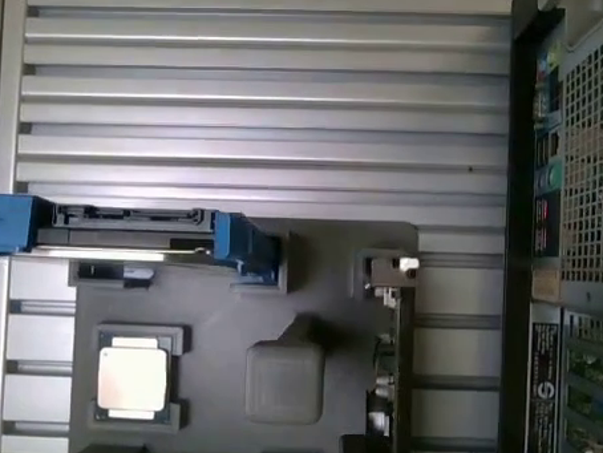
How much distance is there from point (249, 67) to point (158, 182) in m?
0.098

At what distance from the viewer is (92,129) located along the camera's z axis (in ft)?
1.187

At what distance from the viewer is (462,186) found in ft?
1.117

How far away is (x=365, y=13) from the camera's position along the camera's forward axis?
356 millimetres

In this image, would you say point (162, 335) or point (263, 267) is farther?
point (162, 335)

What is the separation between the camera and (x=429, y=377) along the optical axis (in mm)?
330

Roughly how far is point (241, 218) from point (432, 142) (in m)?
0.199

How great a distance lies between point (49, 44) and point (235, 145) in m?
0.147

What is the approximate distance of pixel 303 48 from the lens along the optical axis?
0.357m

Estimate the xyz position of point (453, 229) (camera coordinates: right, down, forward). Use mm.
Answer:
(100, 2, 338)

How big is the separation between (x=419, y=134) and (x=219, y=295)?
0.167 meters

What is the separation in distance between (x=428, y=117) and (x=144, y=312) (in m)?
0.225

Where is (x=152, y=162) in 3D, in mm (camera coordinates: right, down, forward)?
(-100, -42, 356)

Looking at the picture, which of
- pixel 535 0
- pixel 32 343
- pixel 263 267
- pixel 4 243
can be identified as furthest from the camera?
pixel 32 343

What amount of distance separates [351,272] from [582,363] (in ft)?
0.484

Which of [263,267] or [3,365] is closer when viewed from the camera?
[263,267]

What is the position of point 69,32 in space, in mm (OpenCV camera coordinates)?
(-158, -132, 368)

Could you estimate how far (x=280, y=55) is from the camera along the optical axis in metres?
0.357

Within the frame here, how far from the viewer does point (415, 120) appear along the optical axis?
0.347 meters

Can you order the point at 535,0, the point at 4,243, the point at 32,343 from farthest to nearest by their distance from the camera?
the point at 32,343
the point at 535,0
the point at 4,243

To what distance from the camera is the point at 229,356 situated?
0.333 m

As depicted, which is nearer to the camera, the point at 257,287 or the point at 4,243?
the point at 4,243

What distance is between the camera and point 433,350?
13.05 inches
